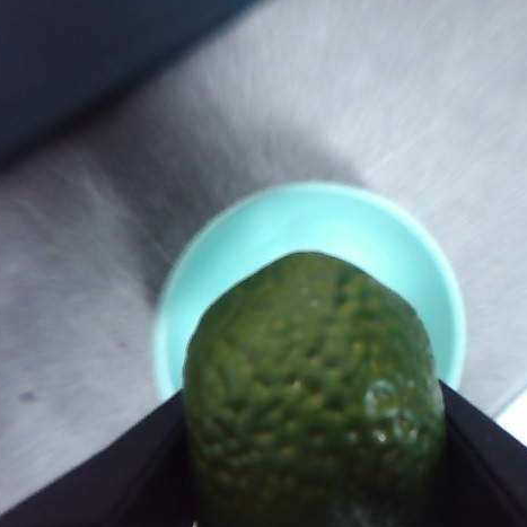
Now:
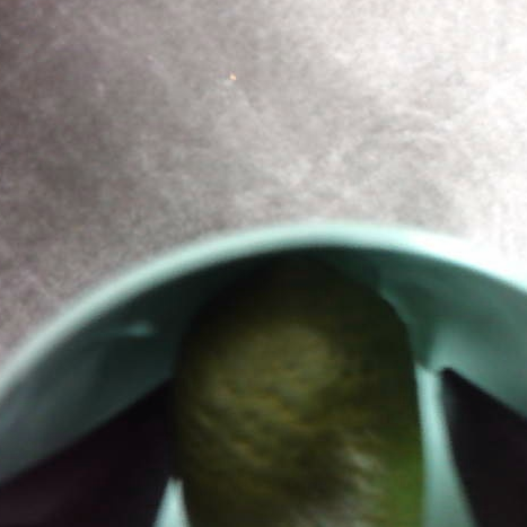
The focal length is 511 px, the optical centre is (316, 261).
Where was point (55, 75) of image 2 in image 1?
[181, 149]
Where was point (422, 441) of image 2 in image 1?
moved
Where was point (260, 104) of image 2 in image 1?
[275, 162]
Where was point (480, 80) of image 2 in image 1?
[380, 152]
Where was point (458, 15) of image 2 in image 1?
[367, 123]
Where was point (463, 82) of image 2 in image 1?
[372, 153]
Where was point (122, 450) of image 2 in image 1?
on the gripper
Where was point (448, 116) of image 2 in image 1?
[366, 169]
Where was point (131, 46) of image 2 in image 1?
[216, 137]
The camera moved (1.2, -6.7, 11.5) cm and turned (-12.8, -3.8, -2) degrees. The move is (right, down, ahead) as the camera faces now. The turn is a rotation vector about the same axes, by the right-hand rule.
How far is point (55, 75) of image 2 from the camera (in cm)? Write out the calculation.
Same point in image 1: (181, 149)
Lens distortion: small
With the camera's turn undone = (181, 149) rotated by (12.8, 3.8, 2) degrees = (214, 19)
Disparity in x = 214 − 55 = 159 px
Pixels from centre = 214 − 316 = -102 px
Depth = (focal length × move right − pixels from centre × move ahead) / disparity = (511 × 1.2 − (-102) × 11.5) / 159 = (613.2 − (-1173)) / 159 = 1786.2 / 159 = 11.2 cm
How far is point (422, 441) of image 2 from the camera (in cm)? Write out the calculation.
Same point in image 1: it moved, so can't triangulate
Depth by eye ≈ 9.8 cm
